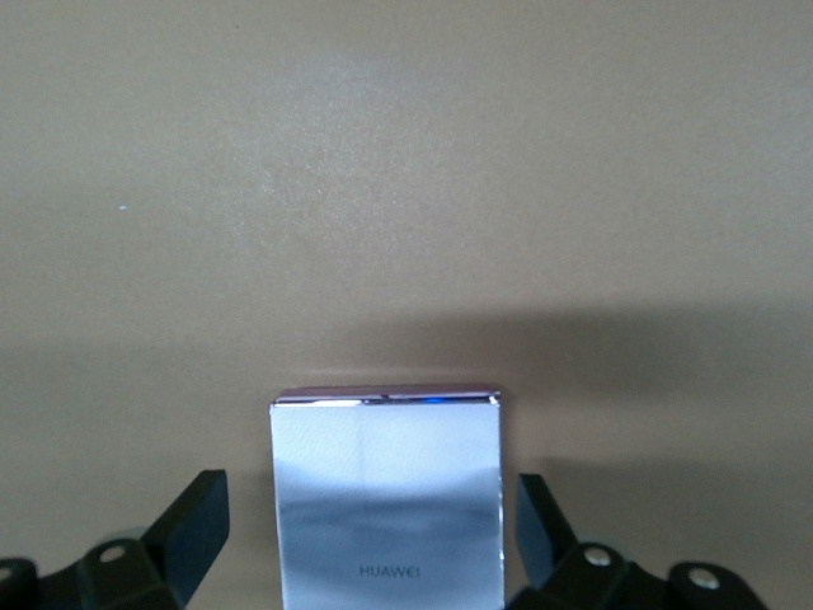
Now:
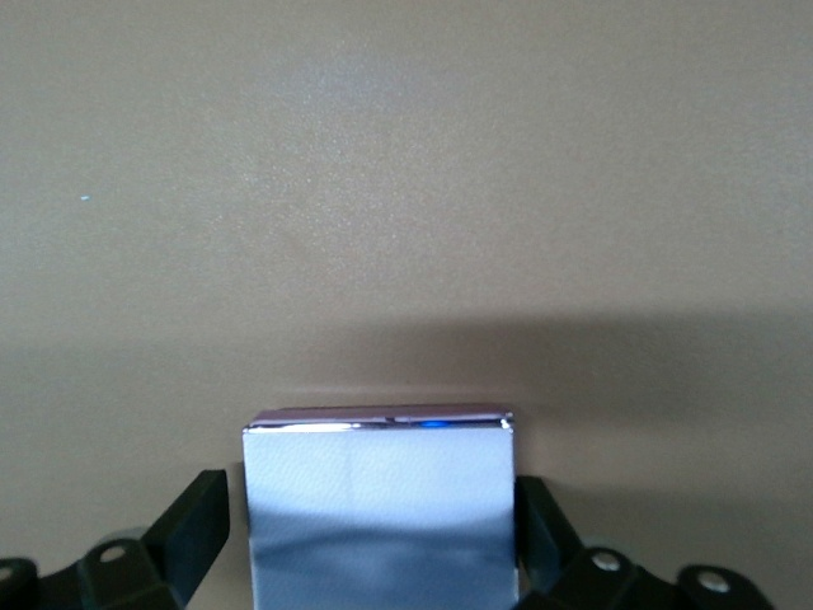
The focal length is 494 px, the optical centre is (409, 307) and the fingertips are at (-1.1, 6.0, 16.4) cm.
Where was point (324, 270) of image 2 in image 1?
[334, 268]
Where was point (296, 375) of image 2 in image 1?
[311, 360]
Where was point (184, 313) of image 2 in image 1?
[212, 307]
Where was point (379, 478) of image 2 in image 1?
[386, 445]
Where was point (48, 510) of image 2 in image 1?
[92, 481]
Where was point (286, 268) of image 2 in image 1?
[300, 268]
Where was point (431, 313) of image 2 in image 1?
[426, 305]
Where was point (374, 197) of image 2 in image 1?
[376, 206]
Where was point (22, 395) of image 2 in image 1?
[69, 381]
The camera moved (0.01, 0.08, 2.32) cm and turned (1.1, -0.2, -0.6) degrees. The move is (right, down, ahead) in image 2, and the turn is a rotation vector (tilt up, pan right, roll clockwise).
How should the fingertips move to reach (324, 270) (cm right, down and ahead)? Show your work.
Same point in image 1: (334, 268)
Lens distortion: small
Without the rotation = (334, 268) rotated by (-1.1, 0.2, 0.6) degrees = (336, 277)
Disparity in x = 336 − 324 = 12 px
Pixels from centre = 336 − 409 = -73 px
Depth = (focal length × move right − pixels from centre × move ahead) / disparity = (494 × 0.01 − (-73) × 2.32) / 12 = (4.94 − (-169.36)) / 12 = 174.3 / 12 = 14.5 cm
Right of the camera = (x − centre x) × depth / focal length = (324 − 409) × 14.5 / 494 = -2.5 cm
Down from the camera = (y − centre y) × depth / focal length = (270 − 307) × 14.5 / 494 = -1.1 cm
From the fingertips = (right, down, depth) − fingertips = (-2.5, -1.1, 14.5) − (-1.1, 6.0, 16.4) = (-1.4, -7.1, -1.9) cm
Would the fingertips close on that exact spot? no
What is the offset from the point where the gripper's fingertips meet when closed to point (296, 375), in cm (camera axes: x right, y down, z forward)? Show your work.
Same point in image 1: (311, 360)
Lens distortion: small
Without the rotation = (311, 360) rotated by (-1.1, 0.2, 0.6) degrees = (312, 369)
Disparity in x = 312 − 296 = 16 px
Pixels from centre = 312 − 409 = -97 px
Depth = (focal length × move right − pixels from centre × move ahead) / disparity = (494 × 0.01 − (-97) × 2.32) / 16 = (4.94 − (-225.04)) / 16 = 229.98 / 16 = 14.4 cm
Right of the camera = (x − centre x) × depth / focal length = (296 − 409) × 14.4 / 494 = -3.3 cm
Down from the camera = (y − centre y) × depth / focal length = (375 − 307) × 14.4 / 494 = 2.0 cm
From the fingertips = (right, down, depth) − fingertips = (-3.3, 2.0, 14.4) − (-1.1, 6.0, 16.4) = (-2.2, -4.0, -2.0) cm
Would the fingertips close on that exact spot? no
